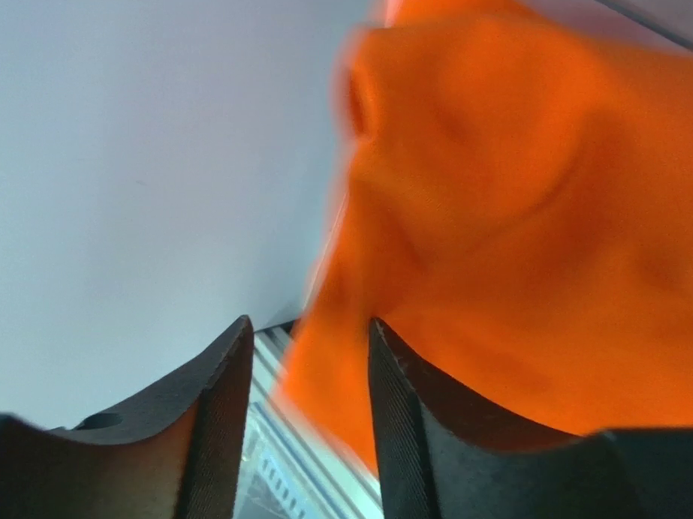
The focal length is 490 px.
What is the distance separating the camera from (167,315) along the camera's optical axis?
35.6cm

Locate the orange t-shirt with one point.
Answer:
[560,215]

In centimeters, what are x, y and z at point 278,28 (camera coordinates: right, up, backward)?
(-3.7, 12.6, -26.4)

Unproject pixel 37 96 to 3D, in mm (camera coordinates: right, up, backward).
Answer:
(-137, 73, -207)

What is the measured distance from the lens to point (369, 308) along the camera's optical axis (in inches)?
5.95

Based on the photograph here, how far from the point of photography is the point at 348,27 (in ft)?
0.960

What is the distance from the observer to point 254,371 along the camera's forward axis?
1.460ft

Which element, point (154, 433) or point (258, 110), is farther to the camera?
point (258, 110)

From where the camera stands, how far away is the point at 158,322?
13.97 inches

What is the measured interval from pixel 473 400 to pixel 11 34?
8.61 inches

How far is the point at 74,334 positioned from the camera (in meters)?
0.312

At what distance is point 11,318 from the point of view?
272 mm

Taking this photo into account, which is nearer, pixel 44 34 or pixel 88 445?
pixel 88 445

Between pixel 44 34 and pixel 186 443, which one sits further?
pixel 44 34

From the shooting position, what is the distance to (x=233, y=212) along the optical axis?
0.330 metres

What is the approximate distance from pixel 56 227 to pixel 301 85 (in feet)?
0.535

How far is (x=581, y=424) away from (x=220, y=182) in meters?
0.236

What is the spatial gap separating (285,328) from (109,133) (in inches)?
9.48
